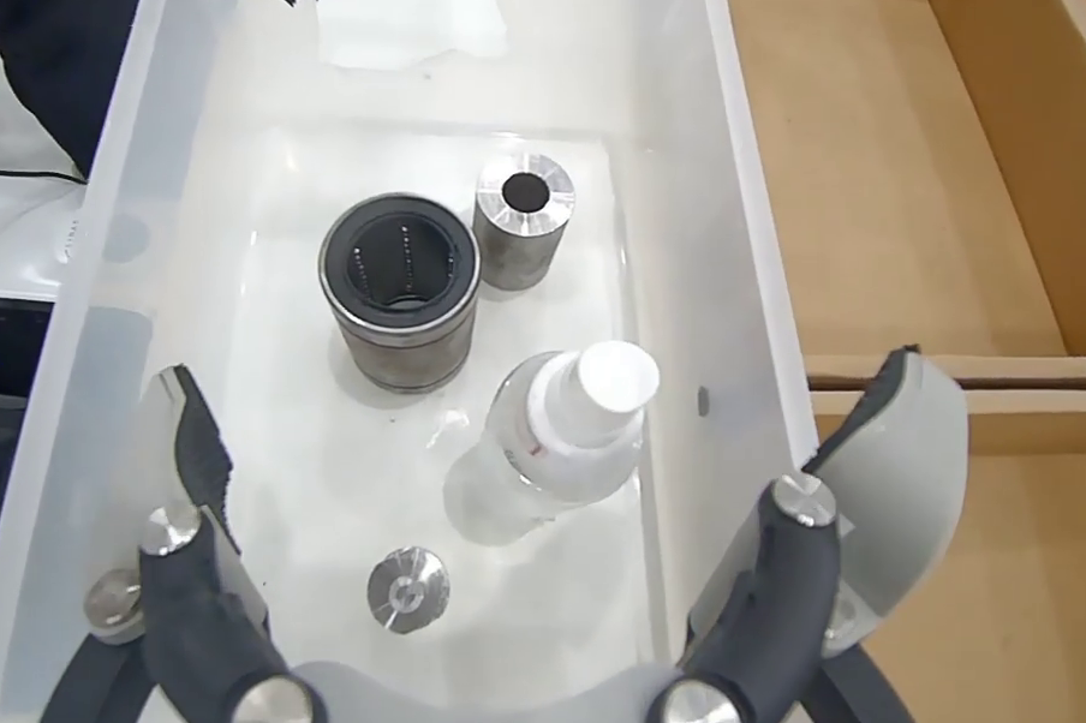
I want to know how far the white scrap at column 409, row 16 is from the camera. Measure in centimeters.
22.4 cm
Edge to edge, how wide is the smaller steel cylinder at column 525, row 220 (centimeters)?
3.5 cm
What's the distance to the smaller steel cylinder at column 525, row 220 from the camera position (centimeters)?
21.4 cm
